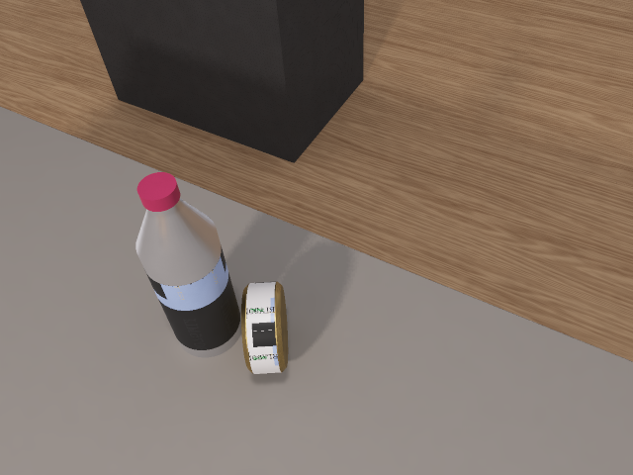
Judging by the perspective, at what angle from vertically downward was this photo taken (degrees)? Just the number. 40
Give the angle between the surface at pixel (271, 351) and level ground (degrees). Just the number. 63
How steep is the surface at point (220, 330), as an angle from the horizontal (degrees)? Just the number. 90
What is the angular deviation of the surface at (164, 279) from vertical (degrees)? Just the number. 0
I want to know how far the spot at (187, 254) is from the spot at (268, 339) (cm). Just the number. 10.6
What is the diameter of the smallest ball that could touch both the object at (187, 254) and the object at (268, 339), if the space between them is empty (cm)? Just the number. 1.2
